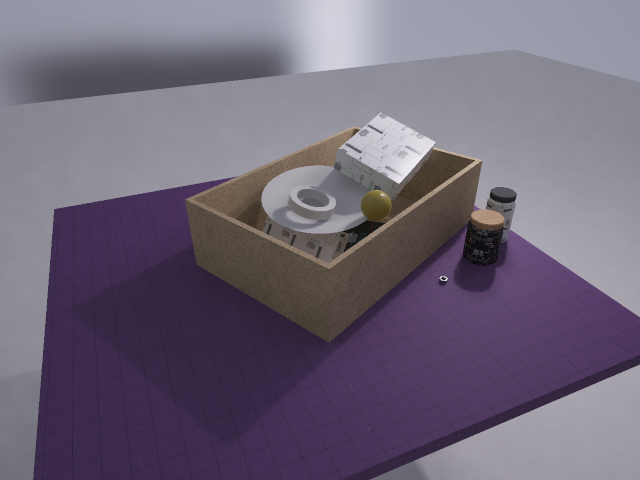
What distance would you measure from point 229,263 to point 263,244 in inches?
5.79

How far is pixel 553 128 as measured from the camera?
3.923 m

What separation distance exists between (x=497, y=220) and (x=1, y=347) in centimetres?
188.1

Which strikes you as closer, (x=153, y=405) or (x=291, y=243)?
(x=153, y=405)

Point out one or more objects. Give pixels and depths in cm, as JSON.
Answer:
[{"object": "box", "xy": [384, 155], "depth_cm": 115.5}, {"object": "ball", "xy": [376, 205], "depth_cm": 102.0}]

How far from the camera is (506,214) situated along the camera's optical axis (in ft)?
3.760

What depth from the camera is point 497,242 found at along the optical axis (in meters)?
1.085

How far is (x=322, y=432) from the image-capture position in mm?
749

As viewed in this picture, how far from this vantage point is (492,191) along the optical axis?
1.153 metres

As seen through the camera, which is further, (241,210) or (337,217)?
(241,210)

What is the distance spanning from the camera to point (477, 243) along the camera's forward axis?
3.572 ft

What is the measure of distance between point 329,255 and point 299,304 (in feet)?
0.561

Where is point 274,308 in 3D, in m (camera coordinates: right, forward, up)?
(-0.093, 0.989, -0.139)

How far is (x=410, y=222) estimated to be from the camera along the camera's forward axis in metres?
1.008

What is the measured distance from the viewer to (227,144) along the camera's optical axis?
368.8cm

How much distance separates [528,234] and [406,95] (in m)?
2.603

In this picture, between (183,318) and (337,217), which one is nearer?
(183,318)

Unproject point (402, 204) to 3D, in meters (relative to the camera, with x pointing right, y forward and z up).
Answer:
(0.232, 1.367, 0.100)
